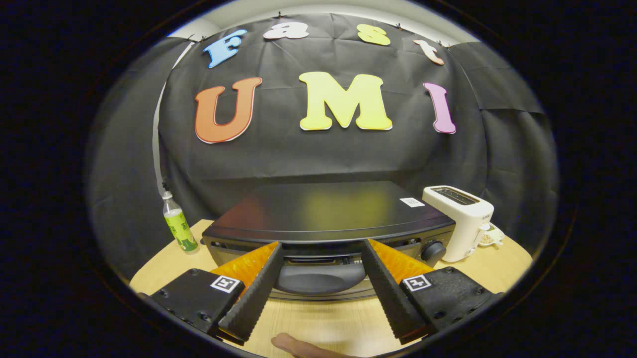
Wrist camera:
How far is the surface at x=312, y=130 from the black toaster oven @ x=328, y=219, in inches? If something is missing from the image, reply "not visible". 17.0
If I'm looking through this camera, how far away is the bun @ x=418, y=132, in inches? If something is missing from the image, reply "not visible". not visible
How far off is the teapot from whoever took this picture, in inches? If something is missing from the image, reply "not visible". not visible
